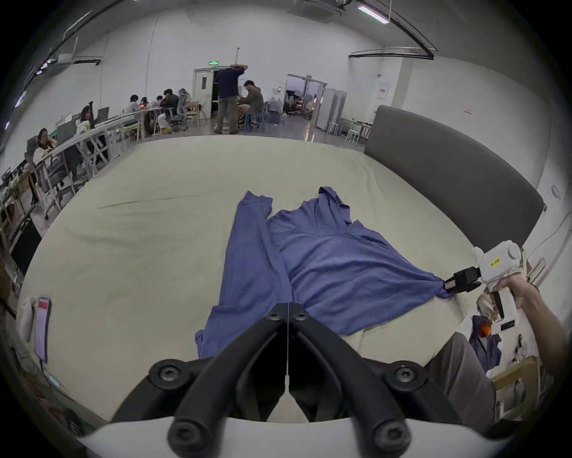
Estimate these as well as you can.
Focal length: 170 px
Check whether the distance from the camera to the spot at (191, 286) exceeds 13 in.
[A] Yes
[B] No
B
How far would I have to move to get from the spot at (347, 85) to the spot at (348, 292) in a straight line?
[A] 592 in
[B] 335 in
B
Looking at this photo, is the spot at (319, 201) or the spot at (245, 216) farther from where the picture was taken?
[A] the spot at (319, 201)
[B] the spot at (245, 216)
A
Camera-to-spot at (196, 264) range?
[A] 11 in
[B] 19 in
A
